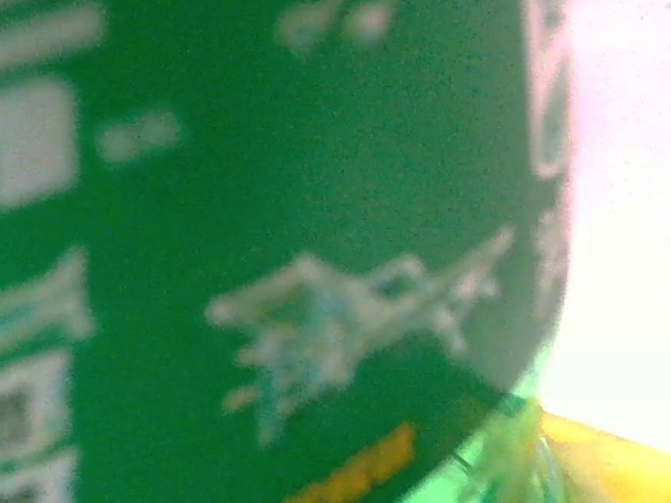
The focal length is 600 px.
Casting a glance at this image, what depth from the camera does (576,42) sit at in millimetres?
264

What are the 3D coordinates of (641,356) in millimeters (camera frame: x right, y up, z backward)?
(109, -37, -224)

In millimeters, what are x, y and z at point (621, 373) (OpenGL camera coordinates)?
(103, -44, -226)

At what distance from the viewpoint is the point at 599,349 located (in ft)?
0.76

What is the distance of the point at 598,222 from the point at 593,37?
0.269 ft

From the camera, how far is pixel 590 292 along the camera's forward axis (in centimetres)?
23.8

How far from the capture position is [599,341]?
0.23 metres

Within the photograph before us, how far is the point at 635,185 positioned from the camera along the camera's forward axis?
0.24m

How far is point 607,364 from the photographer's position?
9.03 inches

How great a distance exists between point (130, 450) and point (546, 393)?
0.22 m

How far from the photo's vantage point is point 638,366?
22.4 centimetres

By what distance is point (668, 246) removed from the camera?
22.5 centimetres

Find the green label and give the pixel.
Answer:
(188,207)

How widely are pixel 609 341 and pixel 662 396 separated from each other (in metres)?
0.03

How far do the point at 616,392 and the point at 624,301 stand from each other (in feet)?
0.11
